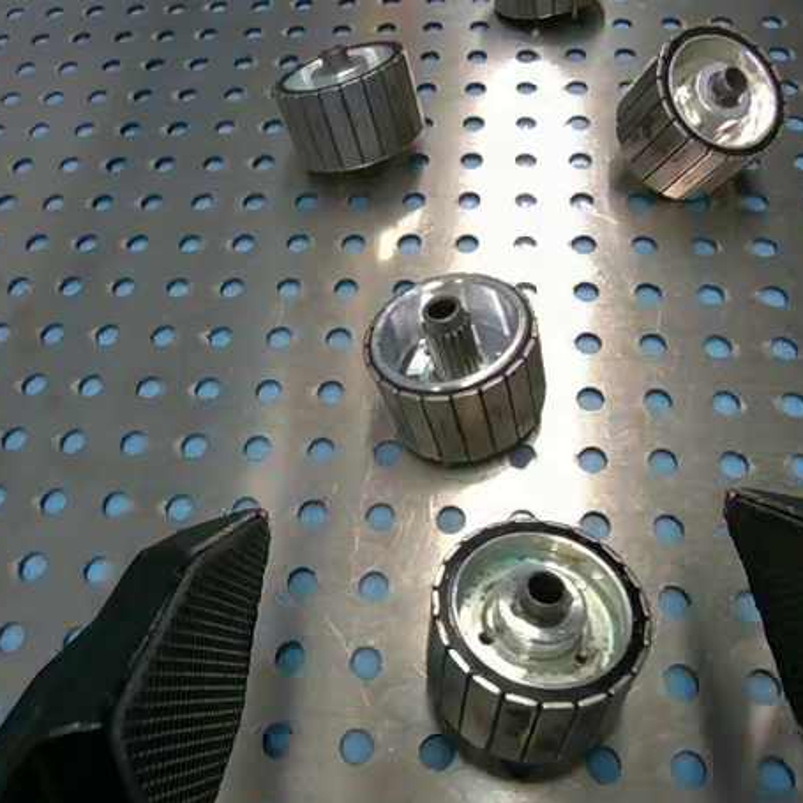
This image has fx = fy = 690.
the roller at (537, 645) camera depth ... 10.7 centimetres.
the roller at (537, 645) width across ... 3.3 centimetres.
